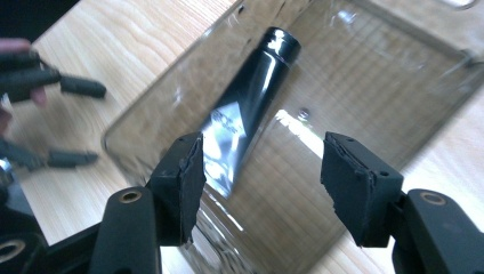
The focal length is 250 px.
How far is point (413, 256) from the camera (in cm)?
6.1
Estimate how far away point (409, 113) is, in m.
0.21
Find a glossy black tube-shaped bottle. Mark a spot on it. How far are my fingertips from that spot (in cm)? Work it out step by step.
Where the fingertips would meet: pixel (261, 151), depth ~ 11.2 cm
Glossy black tube-shaped bottle: pixel (231, 125), depth ~ 21.3 cm
Ahead = object depth - fingertip depth = 21.3 - 11.2 = 10.1 cm
Right of the fingertips ~ -1.8 cm
Down from the fingertips ~ -1.7 cm
Distance = sqrt(ahead**2 + right**2 + down**2) = sqrt(10.1**2 + (-1.8)**2 + (-1.7)**2) = 10.4 cm
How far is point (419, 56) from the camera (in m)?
0.21
